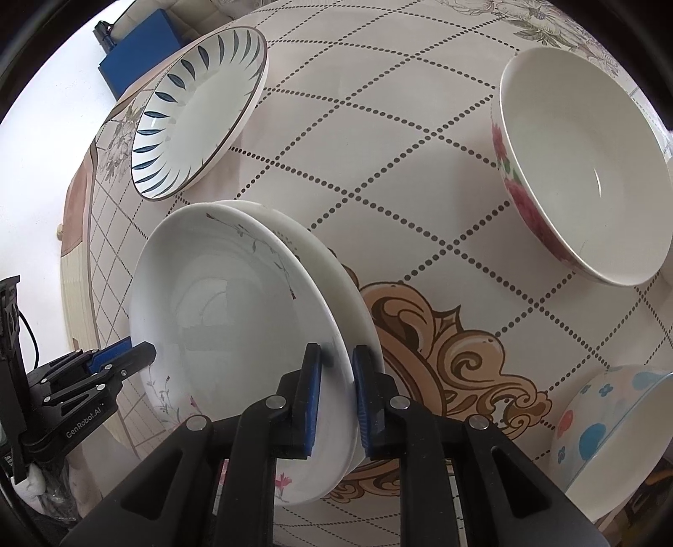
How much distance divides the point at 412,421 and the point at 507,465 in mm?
34

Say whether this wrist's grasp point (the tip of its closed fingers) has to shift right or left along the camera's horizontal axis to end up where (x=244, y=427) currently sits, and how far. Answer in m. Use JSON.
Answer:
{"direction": "left", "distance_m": 0.028}

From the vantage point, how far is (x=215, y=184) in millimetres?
179

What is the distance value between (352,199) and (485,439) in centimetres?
13.4

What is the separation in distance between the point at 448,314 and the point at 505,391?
0.212ft

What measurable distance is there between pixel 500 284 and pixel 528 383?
0.066 metres

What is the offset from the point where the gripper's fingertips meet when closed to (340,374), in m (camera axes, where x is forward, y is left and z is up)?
(-0.024, -0.001, -0.001)

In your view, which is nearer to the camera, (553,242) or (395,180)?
(553,242)

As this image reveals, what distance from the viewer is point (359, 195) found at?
0.143 meters

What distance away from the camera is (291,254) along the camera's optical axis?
0.109m

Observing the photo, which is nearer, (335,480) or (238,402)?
(335,480)

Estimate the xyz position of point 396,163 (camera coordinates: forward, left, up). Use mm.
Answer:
(134, -35, 70)

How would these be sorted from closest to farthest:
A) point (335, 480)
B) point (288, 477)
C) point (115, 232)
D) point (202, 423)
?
point (202, 423)
point (335, 480)
point (288, 477)
point (115, 232)

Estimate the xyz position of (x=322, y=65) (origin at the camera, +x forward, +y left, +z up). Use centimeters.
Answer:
(14.0, 0.9, 16.3)

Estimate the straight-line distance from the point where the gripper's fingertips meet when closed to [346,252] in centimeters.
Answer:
6.0

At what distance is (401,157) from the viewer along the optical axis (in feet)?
0.436

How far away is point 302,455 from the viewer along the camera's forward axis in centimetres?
6.5

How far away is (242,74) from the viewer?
0.538 feet

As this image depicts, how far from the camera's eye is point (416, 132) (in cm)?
12.8

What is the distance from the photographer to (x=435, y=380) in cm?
13.8

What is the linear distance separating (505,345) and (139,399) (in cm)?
43.3

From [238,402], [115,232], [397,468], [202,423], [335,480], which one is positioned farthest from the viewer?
[115,232]

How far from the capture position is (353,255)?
0.485 feet

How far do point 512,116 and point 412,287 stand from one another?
12.8 centimetres

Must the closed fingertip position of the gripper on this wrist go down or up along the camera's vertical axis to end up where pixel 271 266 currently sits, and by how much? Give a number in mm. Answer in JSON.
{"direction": "up", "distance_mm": 47}

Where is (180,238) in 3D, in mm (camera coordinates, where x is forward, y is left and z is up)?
(159, 109, 34)

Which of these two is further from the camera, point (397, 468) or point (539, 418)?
point (397, 468)
